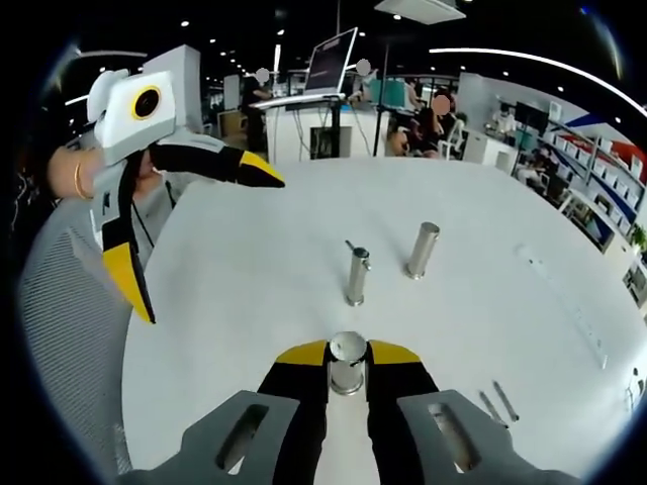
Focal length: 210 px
Distance of pixel column 346, row 117 relative to pixel column 227, row 289? (in m) No need to be exact. Format: JSON
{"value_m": 2.0}
Distance of pixel column 370, row 287 relative to pixel column 216, row 110? (in m) No need to be exact. Format: JSON
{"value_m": 4.7}
Distance of pixel column 192, row 127 relative to pixel column 212, row 151? (in m) No need to be exact. Format: JSON
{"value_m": 4.1}
Guess how far pixel column 205, row 121 is from the lens. (in m) No need to be exact. Format: JSON
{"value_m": 3.1}
How much distance separates the camera from pixel column 370, row 287? (in m) No need to be exact. Format: JSON
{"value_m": 0.2}
Is pixel column 227, row 289 nearer the camera than pixel column 346, row 117, or is it the reverse? Format: JSON
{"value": "pixel column 227, row 289"}
Quick one: depth of pixel column 216, row 110? (in m) No need to be exact. Format: JSON
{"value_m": 3.2}
